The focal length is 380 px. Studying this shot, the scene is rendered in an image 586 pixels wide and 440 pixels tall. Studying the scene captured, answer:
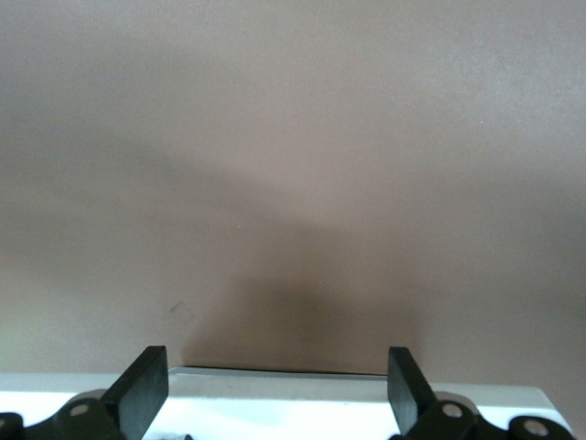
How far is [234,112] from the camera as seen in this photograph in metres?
0.322

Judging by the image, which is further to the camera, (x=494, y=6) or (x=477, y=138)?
(x=477, y=138)

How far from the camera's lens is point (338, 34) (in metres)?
0.292

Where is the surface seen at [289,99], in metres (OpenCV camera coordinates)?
(-0.003, -0.100, 0.313)

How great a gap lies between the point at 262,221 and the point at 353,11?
19.0 cm

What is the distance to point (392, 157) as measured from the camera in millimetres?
320

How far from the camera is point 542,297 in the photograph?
13.80 inches

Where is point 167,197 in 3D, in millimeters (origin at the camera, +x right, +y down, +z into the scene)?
(-118, -21, 357)

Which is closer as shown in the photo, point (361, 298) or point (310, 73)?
point (310, 73)

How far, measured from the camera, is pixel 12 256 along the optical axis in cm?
40.0

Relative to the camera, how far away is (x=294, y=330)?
39.5cm

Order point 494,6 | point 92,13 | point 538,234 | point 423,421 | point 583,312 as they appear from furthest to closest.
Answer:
point 583,312, point 538,234, point 92,13, point 494,6, point 423,421

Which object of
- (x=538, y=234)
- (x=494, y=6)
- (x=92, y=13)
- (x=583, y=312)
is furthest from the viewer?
(x=583, y=312)

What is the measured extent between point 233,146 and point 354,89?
4.47 inches

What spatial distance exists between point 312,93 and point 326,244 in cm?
13.6

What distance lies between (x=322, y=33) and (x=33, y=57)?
9.71 inches

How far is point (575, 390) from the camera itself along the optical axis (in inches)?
15.11

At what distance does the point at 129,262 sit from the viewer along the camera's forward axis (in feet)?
1.270

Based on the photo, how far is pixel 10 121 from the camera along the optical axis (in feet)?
1.137

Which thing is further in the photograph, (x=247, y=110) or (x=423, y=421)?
(x=247, y=110)

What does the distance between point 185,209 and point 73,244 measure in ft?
0.430

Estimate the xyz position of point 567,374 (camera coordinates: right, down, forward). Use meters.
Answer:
(0.286, 0.161, 0.378)

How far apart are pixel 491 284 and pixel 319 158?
0.205m
